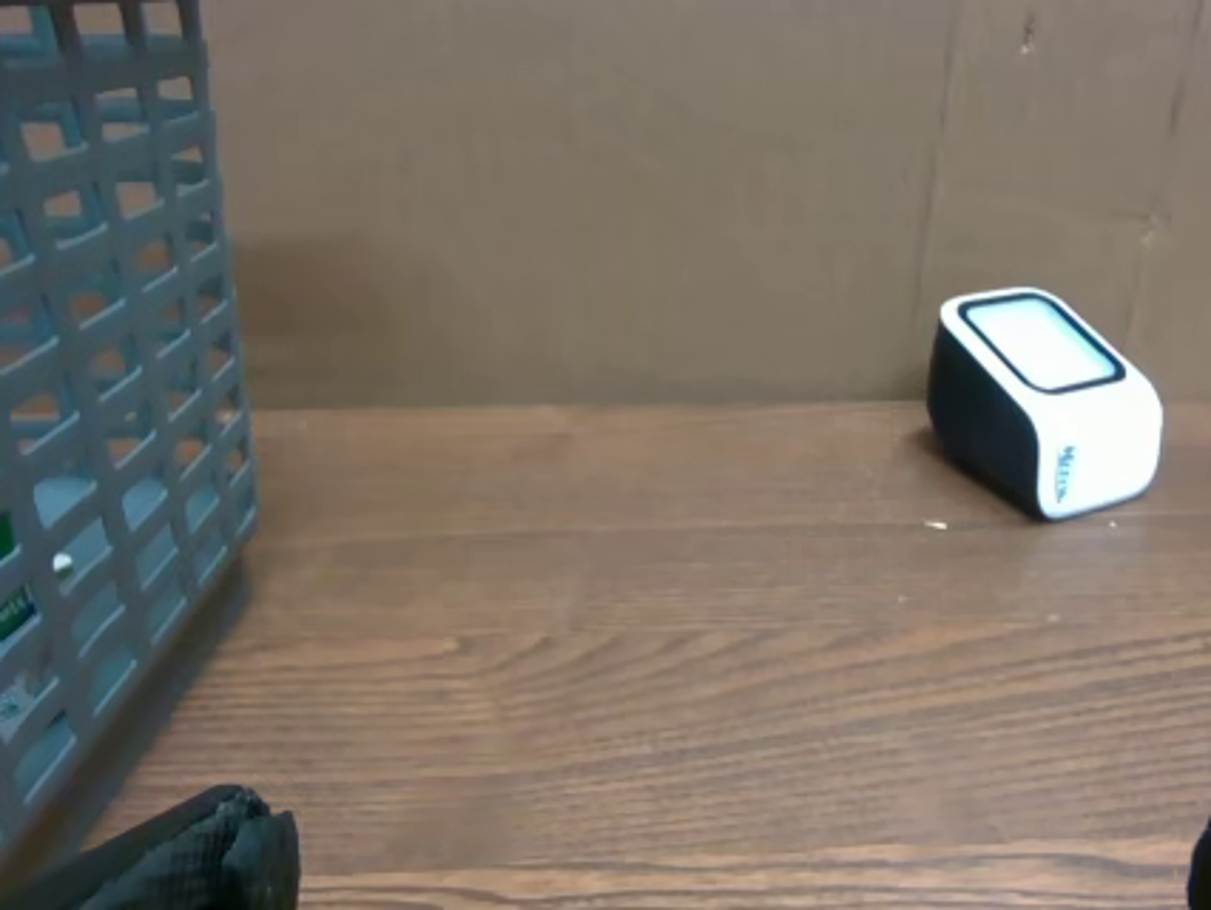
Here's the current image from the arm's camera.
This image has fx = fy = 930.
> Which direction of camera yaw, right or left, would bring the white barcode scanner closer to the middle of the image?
right
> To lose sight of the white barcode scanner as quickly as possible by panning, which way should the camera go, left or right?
left
